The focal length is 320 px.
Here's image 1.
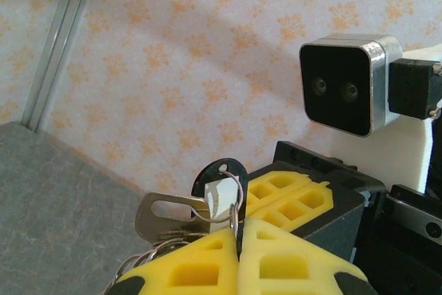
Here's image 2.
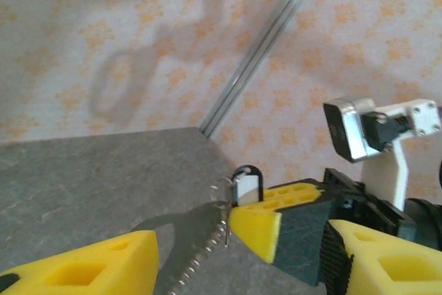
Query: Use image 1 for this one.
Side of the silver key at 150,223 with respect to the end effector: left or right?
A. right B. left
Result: B
